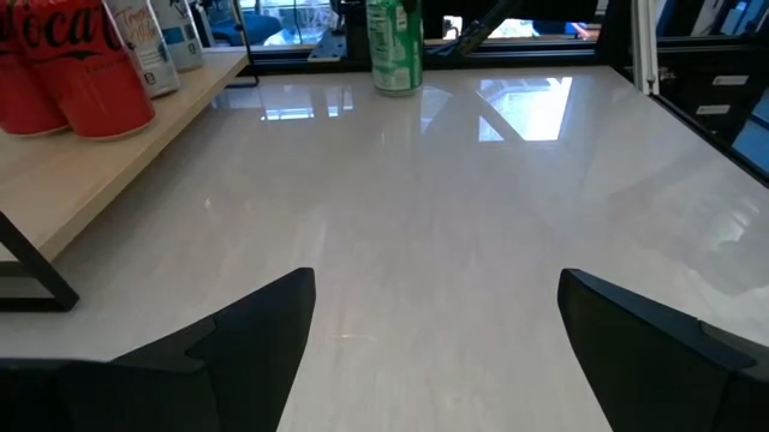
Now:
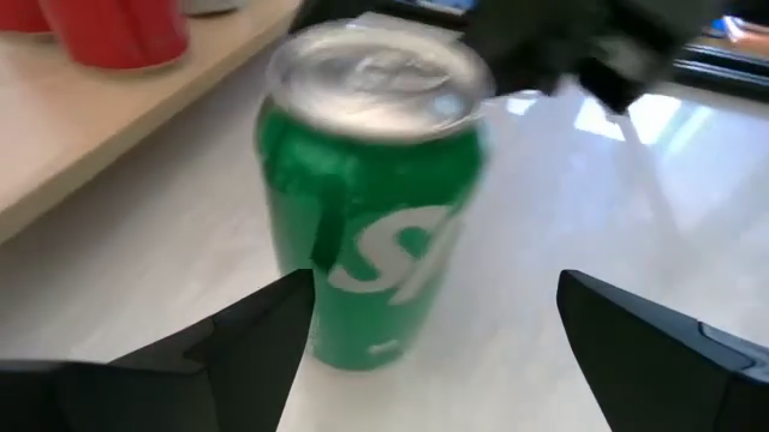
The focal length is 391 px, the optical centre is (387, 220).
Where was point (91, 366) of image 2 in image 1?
on the gripper
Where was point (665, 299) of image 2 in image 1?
[489, 182]
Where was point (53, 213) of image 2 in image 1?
[87, 234]
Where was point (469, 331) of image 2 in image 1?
[371, 224]
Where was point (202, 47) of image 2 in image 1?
[161, 115]
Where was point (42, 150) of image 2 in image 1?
[84, 182]
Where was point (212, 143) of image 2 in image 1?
[181, 176]
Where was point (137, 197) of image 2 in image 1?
[140, 214]
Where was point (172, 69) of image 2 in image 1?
[145, 130]
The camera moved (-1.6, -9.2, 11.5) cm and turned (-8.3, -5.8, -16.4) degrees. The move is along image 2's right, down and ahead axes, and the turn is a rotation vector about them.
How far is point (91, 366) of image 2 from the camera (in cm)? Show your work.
Same point in image 1: it moves with the camera, so can't triangulate
Depth ≈ 4.1 cm
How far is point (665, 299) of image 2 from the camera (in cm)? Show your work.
Same point in image 1: (489, 182)
Lens distortion: small
Without the rotation = (489, 182) rotated by (8.3, 5.8, 16.4) degrees = (550, 160)
Shift in y = 160 − 299 = -139 px
Pixels from centre = 160 − 220 = -60 px
Depth = (focal length × move down − pixels from centre × move ahead) ÷ shift = (391 × (-9.2) − (-60) × 11.5) ÷ (-139) = (-3597.2 − (-690)) ÷ (-139) = -2907.2 ÷ (-139) = 20.9 cm
